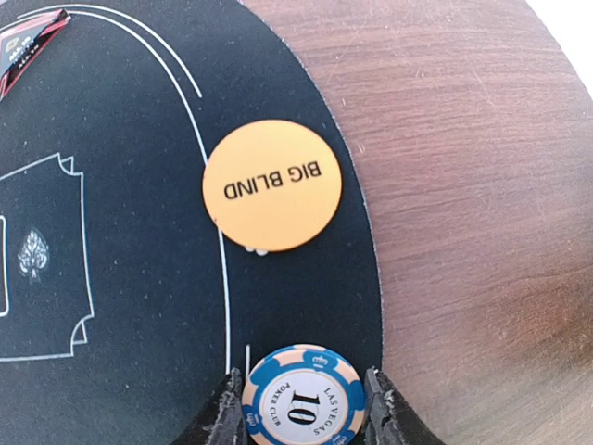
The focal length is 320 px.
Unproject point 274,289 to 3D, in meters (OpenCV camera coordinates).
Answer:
(-0.009, 0.023, 0.103)

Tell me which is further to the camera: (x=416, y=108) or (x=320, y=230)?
(x=416, y=108)

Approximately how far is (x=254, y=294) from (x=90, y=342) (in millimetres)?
67

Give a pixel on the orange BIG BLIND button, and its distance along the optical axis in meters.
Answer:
[272,184], 0.108 meters

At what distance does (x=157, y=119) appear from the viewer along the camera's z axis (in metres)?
0.116

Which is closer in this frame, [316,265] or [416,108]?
[316,265]

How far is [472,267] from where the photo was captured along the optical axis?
11.2 centimetres

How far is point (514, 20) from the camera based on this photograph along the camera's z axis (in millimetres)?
161

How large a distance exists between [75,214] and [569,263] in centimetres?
22.6

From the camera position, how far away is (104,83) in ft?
0.393

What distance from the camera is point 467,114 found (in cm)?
13.1

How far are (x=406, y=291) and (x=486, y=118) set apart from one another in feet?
0.316

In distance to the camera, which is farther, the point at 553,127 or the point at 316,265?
the point at 553,127

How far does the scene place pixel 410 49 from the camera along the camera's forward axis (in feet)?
0.454

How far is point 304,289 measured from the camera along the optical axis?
0.104 meters

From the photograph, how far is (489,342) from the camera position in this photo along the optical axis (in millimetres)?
105

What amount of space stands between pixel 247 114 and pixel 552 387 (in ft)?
0.608

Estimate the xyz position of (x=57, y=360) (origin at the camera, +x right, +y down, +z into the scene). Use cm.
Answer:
(-9.5, 5.5, 8.9)

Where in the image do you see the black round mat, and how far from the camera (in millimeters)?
(120,232), 104 millimeters
